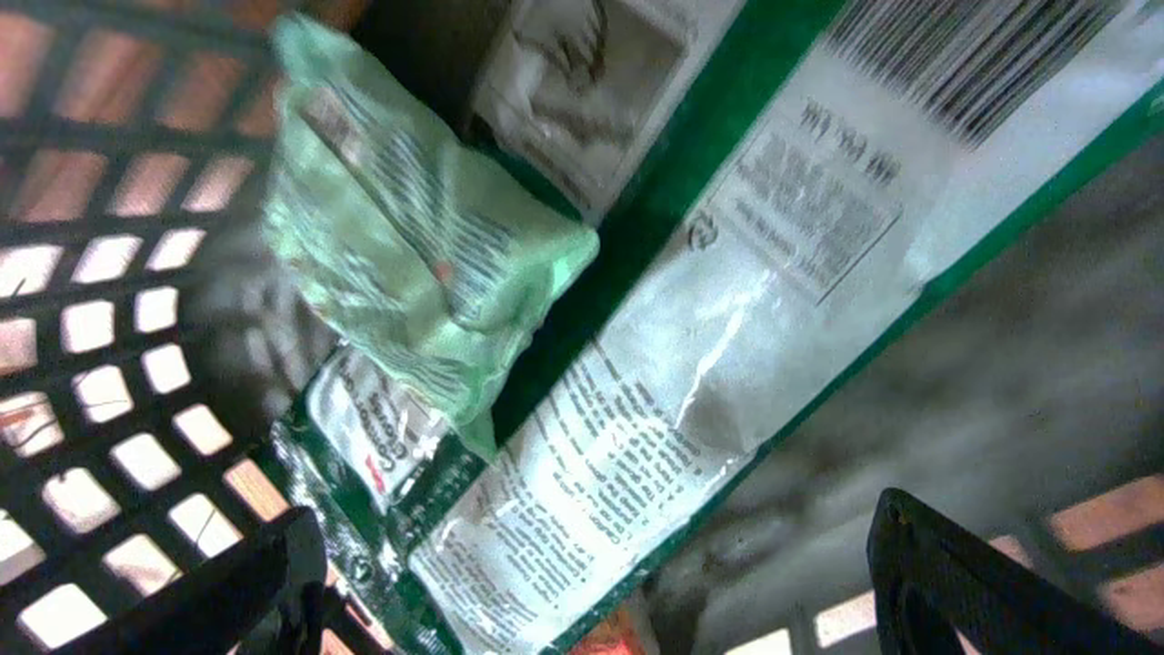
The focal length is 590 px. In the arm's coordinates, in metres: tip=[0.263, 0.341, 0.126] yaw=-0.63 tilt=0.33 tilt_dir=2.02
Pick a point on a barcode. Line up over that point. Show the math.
Barcode: pixel (983, 66)
Spot straight below the gripper: (649, 390)
Gap right in the picture ~ 0.061 m
Gap up in the picture ~ 0.076 m
Picture right, in the arm's axes = (cos(yaw), sin(yaw)) = (cos(-0.63), sin(-0.63)) = (0.808, -0.589)
Picture up, in the arm's axes = (-sin(yaw), cos(yaw)) = (0.589, 0.808)
Move = gap right * picture right + gap up * picture up = 0.061 * (0.808, -0.589) + 0.076 * (0.589, 0.808) = (0.094, 0.025) m
Goal = tip + move = (0.263, 0.341) + (0.094, 0.025) = (0.357, 0.366) m
Length of the move = sqrt(0.094**2 + 0.025**2) = 0.097 m
Already lined up (within 0.02 m)? 0.097 >= 0.02, so no
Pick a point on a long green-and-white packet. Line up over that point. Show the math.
Long green-and-white packet: pixel (728, 326)
Spot straight below the gripper: (649, 390)
Gap right in the picture ~ 0.018 m
Gap up in the picture ~ 0.019 m
Picture right, in the arm's axes = (cos(yaw), sin(yaw)) = (cos(-0.63), sin(-0.63)) = (0.808, -0.589)
Picture up, in the arm's axes = (-sin(yaw), cos(yaw)) = (0.589, 0.808)
Move = gap right * picture right + gap up * picture up = 0.018 * (0.808, -0.589) + 0.019 * (0.589, 0.808) = (0.026, 0.005) m
Goal = tip + move = (0.263, 0.341) + (0.026, 0.005) = (0.289, 0.346) m
Length of the move = sqrt(0.026**2 + 0.005**2) = 0.026 m
Already lined up (within 0.02 m)? 0.026 >= 0.02, so no
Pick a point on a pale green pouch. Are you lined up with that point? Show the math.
Pale green pouch: pixel (410, 237)
Spot straight below the gripper: (649, 390)
Gap right in the picture ~ -0.073 m
Gap up in the picture ~ 0.034 m
Picture right, in the arm's axes = (cos(yaw), sin(yaw)) = (cos(-0.63), sin(-0.63)) = (0.808, -0.589)
Picture up, in the arm's axes = (-sin(yaw), cos(yaw)) = (0.589, 0.808)
Move = gap right * picture right + gap up * picture up = -0.073 * (0.808, -0.589) + 0.034 * (0.589, 0.808) = (-0.039, 0.070) m
Goal = tip + move = (0.263, 0.341) + (-0.039, 0.070) = (0.224, 0.411) m
Length of the move = sqrt((-0.039)**2 + 0.070**2) = 0.080 m
Lined up (within 0.02 m)? 0.080 >= 0.02, so no
